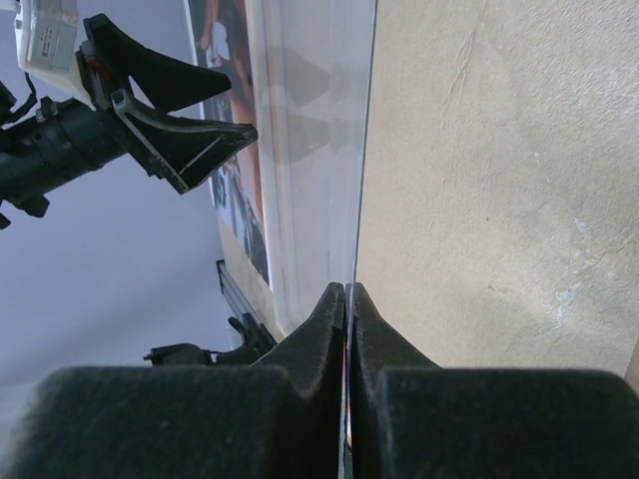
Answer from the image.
Out of point [393, 335] and point [295, 259], closest to the camera is point [393, 335].
From the viewpoint of this photo, point [526, 325] is 6 in away.
The z-distance from the camera to point [58, 346] is 30 in.
The distance separating point [526, 325] and point [618, 285] is roughly 2 in.
Point [98, 94] appears at a camera distance of 13 in.
From where the picture was taken, point [618, 285] is about 5 in away.
In camera coordinates, point [105, 92] has a depth of 13 in.
